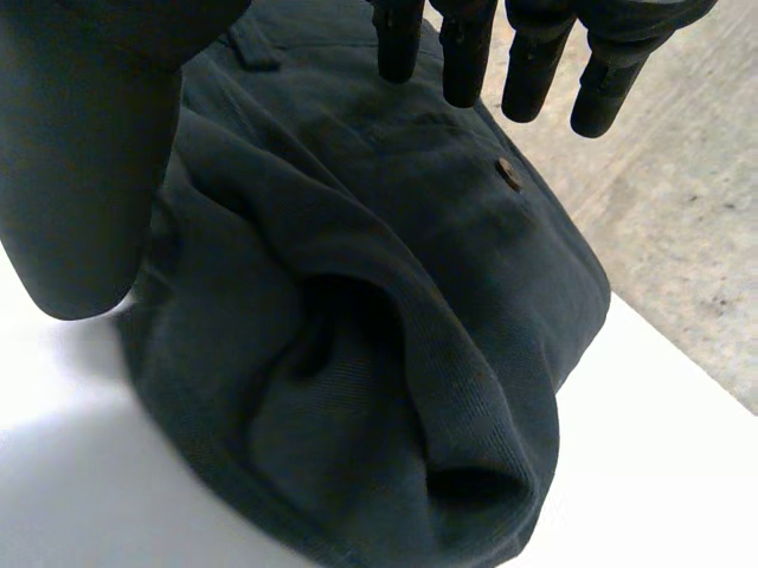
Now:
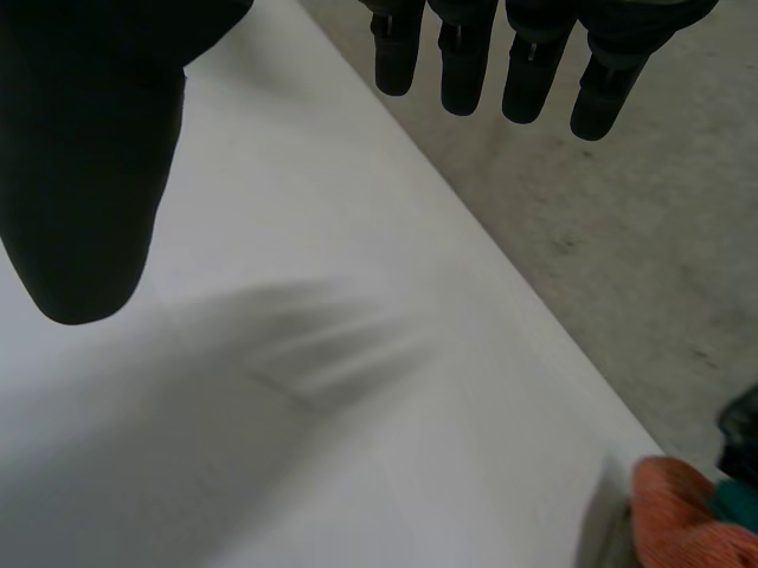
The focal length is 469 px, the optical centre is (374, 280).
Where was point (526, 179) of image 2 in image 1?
[658, 238]
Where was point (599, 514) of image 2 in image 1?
out of view
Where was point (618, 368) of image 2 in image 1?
out of view
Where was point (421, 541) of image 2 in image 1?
out of view
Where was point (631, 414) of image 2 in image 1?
out of view
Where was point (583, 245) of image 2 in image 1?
[741, 303]
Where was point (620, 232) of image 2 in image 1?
out of view
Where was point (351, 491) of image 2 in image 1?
out of view
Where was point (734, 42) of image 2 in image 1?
out of view
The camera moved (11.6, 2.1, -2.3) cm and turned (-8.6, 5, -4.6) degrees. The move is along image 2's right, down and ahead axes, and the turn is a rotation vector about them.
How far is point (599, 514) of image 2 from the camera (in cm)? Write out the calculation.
Same point in image 1: out of view, so can't triangulate
Estimated depth ≈ 35.8 cm
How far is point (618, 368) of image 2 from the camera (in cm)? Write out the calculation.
Same point in image 1: out of view, so can't triangulate
Estimated depth ≈ 60.8 cm
